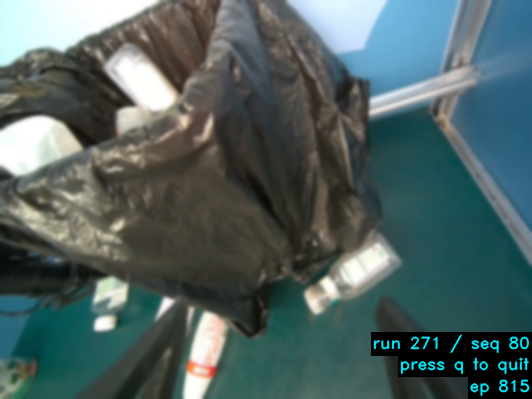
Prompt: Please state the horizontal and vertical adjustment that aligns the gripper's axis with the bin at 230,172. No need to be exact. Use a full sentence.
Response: The lateral and vertical move bringing the gripper in line with the bin at 230,172 is 3 centimeters left and 2 centimeters up.

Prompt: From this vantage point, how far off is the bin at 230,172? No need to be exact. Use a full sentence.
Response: From the lens, the bin at 230,172 is about 18 centimeters away.

